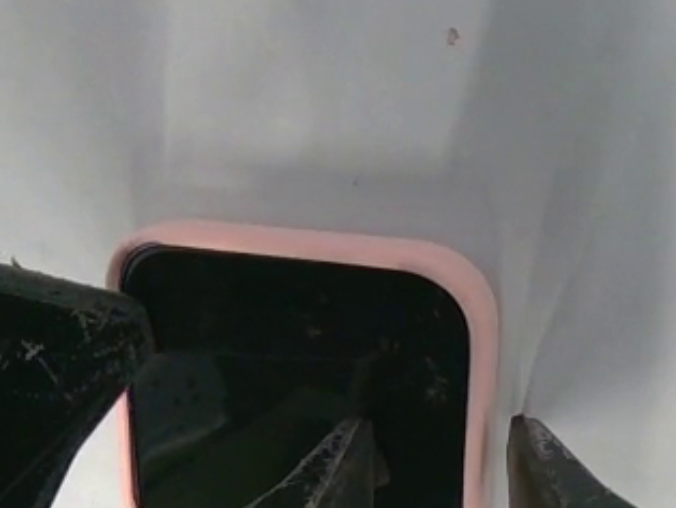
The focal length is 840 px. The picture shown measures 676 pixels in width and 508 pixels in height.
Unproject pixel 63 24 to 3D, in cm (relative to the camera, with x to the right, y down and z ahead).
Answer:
(-5.0, -4.2, 17.2)

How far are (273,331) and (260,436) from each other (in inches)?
0.85

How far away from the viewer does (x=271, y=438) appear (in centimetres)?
16.3

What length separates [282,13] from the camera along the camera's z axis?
6.09 inches

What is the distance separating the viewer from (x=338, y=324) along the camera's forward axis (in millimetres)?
152

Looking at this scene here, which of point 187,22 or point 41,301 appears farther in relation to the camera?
point 187,22

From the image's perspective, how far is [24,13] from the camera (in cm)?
17.5

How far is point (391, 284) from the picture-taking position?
0.480ft

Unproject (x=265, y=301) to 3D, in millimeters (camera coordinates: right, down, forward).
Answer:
(-13, 8, 157)

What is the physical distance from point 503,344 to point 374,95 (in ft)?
0.161

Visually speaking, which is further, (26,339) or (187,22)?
(187,22)

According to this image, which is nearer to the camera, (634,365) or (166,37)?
(634,365)

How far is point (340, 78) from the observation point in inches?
6.03

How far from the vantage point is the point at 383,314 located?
5.82 inches

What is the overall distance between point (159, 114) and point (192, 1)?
21mm

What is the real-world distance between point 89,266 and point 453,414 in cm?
8.3

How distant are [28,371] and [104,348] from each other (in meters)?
0.018

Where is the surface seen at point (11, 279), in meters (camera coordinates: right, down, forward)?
(-0.047, 0.004, 0.131)

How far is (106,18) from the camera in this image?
0.552 ft

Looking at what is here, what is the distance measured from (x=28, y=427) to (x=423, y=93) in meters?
0.083

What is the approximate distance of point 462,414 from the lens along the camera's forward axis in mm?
146
